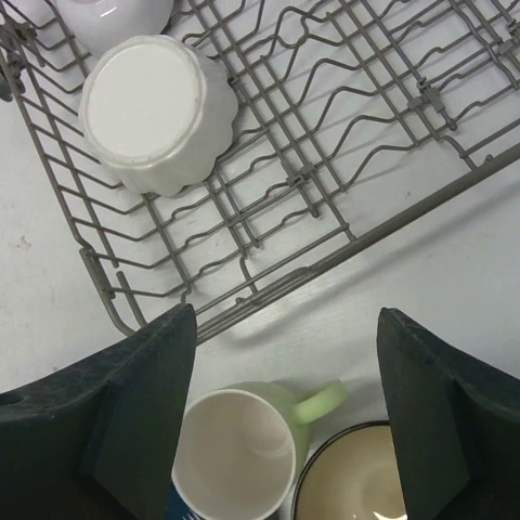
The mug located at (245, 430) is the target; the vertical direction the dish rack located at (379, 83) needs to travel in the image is down.
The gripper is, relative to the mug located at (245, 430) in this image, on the right.
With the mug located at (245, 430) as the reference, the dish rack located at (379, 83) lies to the right in the picture.
